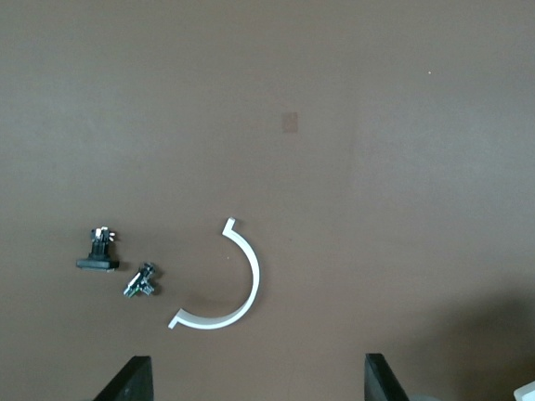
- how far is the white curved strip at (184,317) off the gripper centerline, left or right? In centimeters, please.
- Left: 14.3 cm.
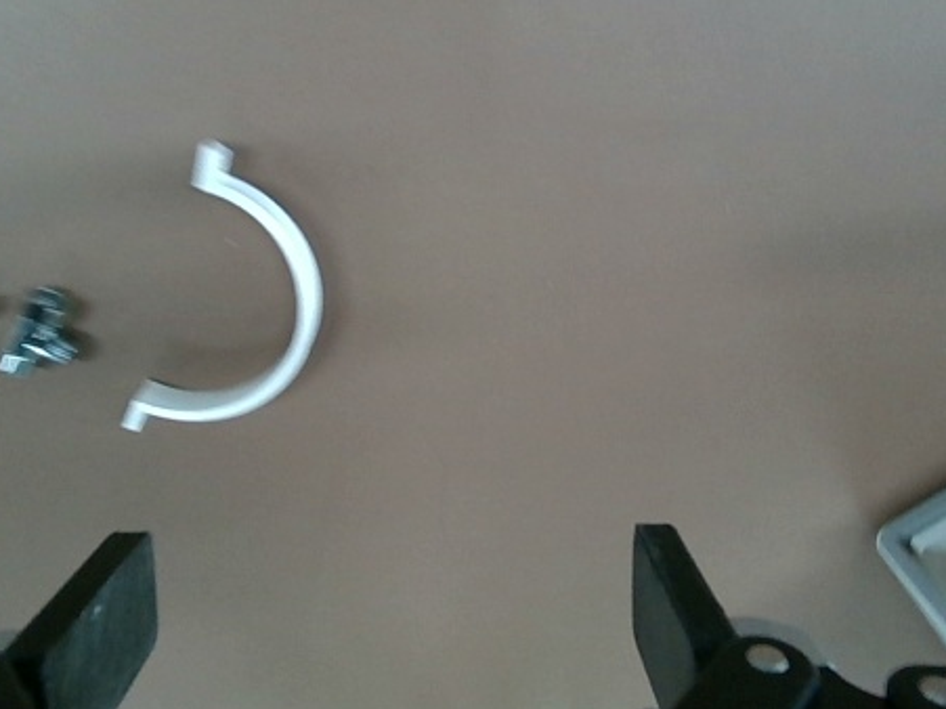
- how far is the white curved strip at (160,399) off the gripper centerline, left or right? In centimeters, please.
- Left: 17.6 cm.
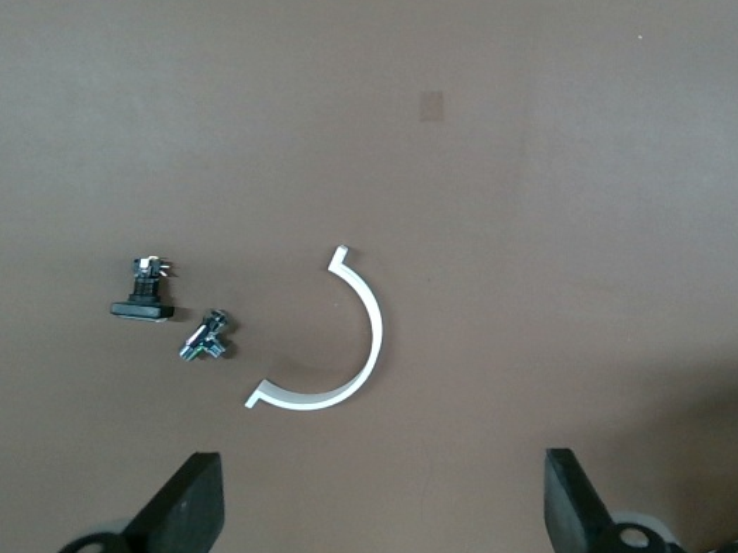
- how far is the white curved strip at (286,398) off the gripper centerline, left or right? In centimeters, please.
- Left: 13.0 cm.
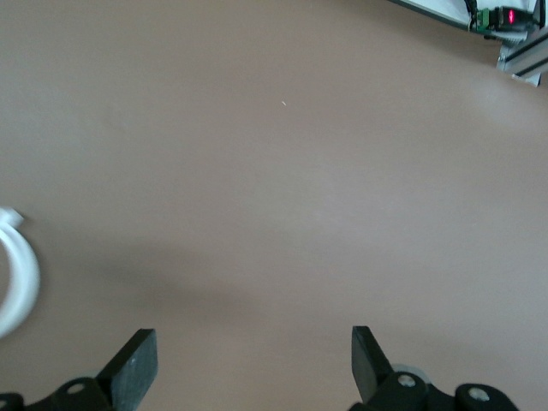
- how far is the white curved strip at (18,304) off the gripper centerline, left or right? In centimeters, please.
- Left: 30.0 cm.
